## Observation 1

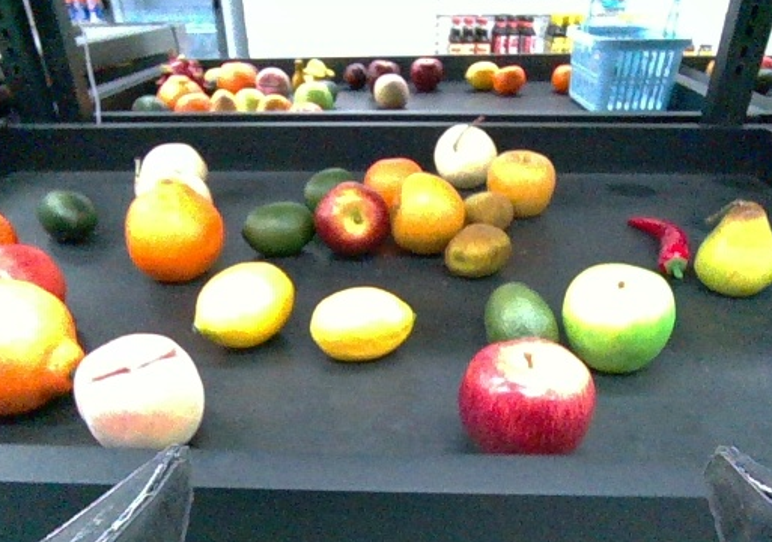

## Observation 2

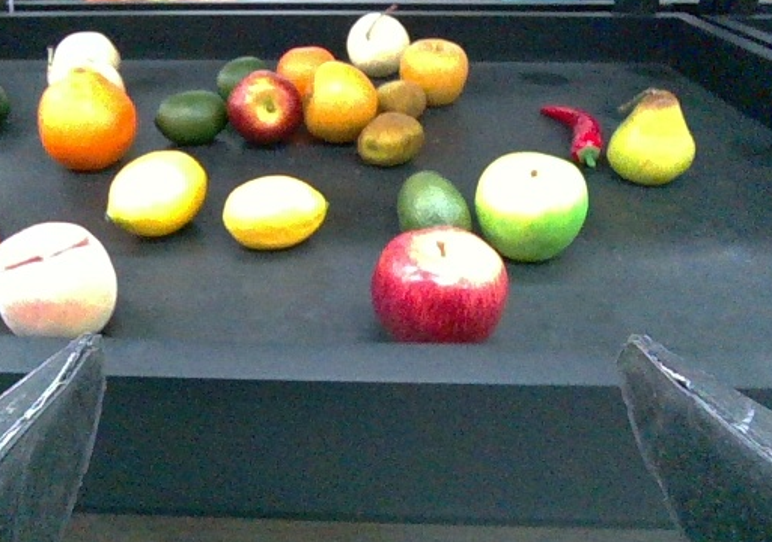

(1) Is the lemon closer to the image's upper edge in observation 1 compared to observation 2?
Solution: no
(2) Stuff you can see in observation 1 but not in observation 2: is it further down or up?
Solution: up
